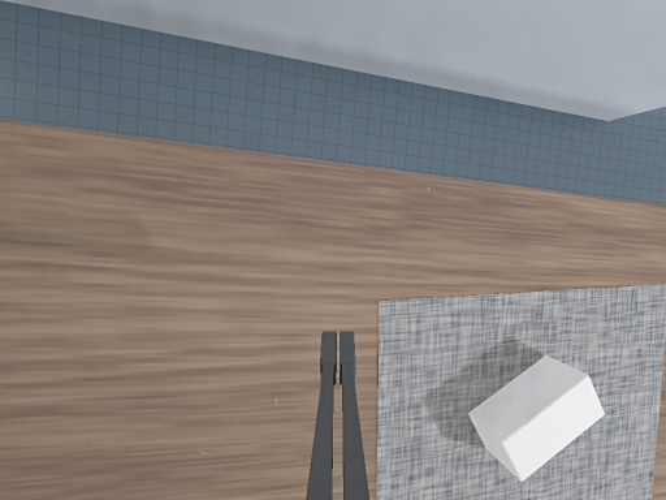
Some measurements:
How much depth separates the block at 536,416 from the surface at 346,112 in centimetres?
approx. 71 centimeters

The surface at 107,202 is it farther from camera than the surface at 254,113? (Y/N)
N

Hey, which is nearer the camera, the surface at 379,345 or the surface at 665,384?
the surface at 379,345

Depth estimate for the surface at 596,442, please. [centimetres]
approx. 30 centimeters

